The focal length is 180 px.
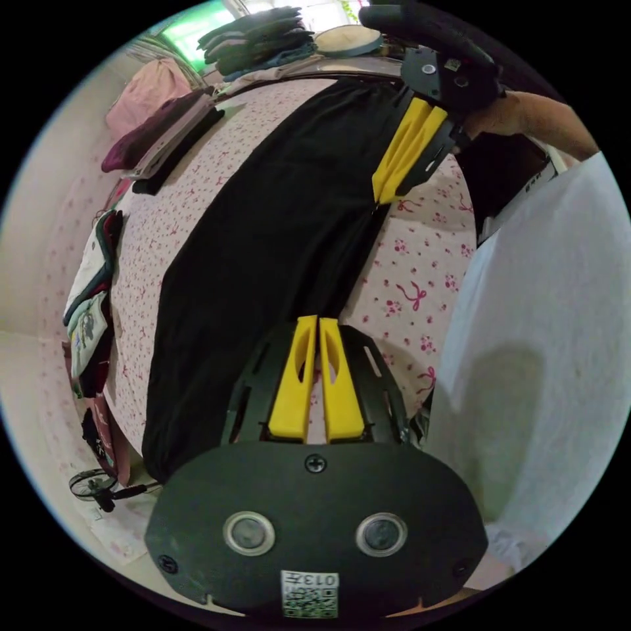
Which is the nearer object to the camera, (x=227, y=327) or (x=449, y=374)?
(x=449, y=374)

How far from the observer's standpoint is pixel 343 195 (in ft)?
0.718

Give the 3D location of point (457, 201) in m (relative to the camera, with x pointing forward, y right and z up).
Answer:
(0.196, 0.212, 0.180)

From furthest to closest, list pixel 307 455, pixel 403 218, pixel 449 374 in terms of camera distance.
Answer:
pixel 403 218 → pixel 449 374 → pixel 307 455

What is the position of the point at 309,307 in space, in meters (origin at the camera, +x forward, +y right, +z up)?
(0.221, -0.010, 0.015)

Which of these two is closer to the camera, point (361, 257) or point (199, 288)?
point (361, 257)

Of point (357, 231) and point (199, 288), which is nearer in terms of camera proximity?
point (357, 231)

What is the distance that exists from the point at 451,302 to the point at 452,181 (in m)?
0.209

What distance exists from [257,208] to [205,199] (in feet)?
0.609

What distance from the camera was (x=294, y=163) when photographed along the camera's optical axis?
247 millimetres

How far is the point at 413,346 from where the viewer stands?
20.2 cm

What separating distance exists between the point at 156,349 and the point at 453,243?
538 millimetres

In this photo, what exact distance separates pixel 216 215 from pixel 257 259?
0.449ft

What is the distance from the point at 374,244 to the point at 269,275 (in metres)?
0.143

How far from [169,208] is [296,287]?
18.44 inches

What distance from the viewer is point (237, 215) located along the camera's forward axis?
255mm

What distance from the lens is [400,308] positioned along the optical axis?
20.9cm

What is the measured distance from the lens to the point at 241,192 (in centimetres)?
25.7

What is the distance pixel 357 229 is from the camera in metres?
0.208

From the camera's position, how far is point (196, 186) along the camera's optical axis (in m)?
0.323

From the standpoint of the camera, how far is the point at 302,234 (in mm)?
226

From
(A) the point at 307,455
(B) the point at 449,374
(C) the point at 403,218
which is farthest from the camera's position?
(C) the point at 403,218

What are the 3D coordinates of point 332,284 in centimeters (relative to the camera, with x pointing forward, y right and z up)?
(21.1, 1.8, 4.1)
